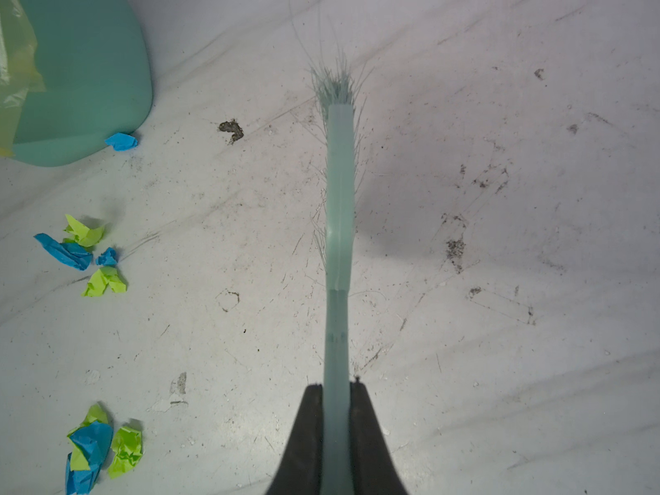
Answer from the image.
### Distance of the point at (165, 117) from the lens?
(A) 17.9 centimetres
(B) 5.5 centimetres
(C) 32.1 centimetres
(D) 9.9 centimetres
(C) 32.1 centimetres

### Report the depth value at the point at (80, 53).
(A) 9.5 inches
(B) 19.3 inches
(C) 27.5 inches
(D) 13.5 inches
(A) 9.5 inches

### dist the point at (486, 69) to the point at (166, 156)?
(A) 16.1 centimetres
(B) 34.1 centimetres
(B) 34.1 centimetres

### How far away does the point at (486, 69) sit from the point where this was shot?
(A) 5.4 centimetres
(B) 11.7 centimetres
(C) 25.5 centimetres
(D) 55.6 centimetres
(C) 25.5 centimetres

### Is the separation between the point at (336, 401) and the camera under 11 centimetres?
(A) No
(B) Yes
(B) Yes

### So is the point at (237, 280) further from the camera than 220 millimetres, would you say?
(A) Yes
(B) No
(A) Yes

